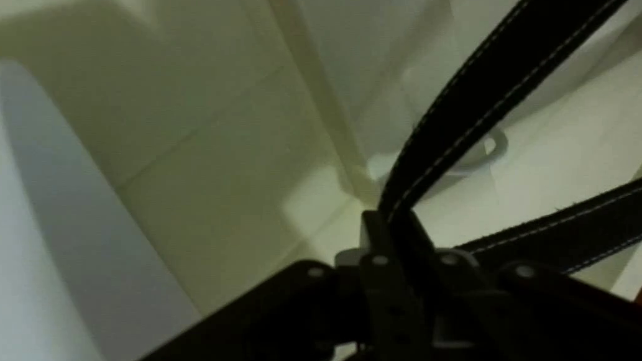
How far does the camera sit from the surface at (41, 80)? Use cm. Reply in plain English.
The surface at (41, 80) appears at a camera distance of 15.9 centimetres.

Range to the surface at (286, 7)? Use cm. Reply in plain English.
The surface at (286, 7) appears at a camera distance of 19.9 centimetres.

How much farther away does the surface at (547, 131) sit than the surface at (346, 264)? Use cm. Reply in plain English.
The distance from the camera to the surface at (547, 131) exceeds that to the surface at (346, 264) by 25.2 centimetres.

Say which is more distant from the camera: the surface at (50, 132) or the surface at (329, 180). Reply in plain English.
Measured from the camera, the farther of the surface at (50, 132) and the surface at (329, 180) is the surface at (329, 180).

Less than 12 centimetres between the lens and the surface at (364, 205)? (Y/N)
N

